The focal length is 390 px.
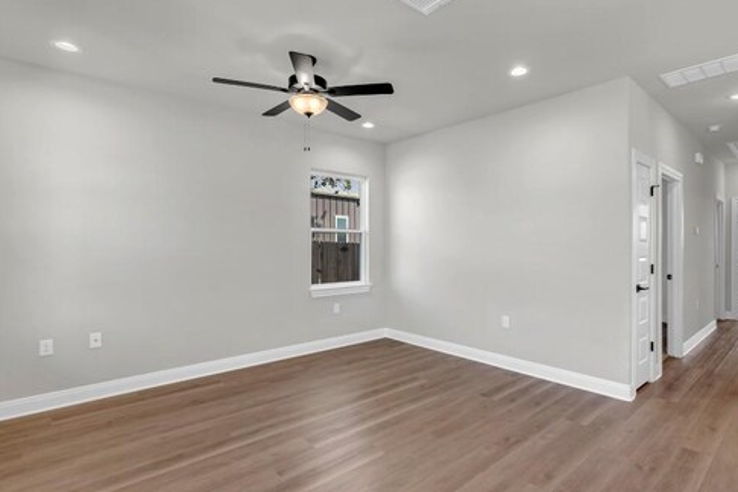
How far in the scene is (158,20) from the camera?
274 centimetres

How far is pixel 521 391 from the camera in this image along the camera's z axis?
3529 mm

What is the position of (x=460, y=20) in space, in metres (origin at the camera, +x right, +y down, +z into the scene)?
(0.62, -1.47, 2.51)

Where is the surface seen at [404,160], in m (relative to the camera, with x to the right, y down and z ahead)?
(0.54, -1.22, 5.54)

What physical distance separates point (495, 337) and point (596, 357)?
1.12m

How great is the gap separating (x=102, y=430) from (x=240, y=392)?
1018mm

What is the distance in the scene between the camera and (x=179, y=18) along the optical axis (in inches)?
107

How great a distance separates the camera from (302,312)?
4.99 meters

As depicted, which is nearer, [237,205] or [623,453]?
[623,453]

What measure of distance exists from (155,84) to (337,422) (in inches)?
135

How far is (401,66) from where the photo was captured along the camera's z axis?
322 centimetres

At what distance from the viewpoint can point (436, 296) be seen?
5069 millimetres

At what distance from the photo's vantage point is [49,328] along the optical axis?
3.57 m

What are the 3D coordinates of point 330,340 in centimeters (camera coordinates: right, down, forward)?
(-47, 124, 520)

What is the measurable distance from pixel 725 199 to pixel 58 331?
971 cm

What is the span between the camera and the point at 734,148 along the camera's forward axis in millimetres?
5364

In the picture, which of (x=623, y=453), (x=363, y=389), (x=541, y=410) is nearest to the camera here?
(x=623, y=453)

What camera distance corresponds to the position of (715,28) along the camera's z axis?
2395 millimetres

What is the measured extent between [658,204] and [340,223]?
3799 mm

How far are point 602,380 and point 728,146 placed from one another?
4.61 meters

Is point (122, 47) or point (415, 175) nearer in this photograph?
point (122, 47)

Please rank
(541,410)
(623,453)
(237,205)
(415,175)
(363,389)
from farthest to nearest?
(415,175), (237,205), (363,389), (541,410), (623,453)

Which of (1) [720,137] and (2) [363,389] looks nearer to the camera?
(2) [363,389]
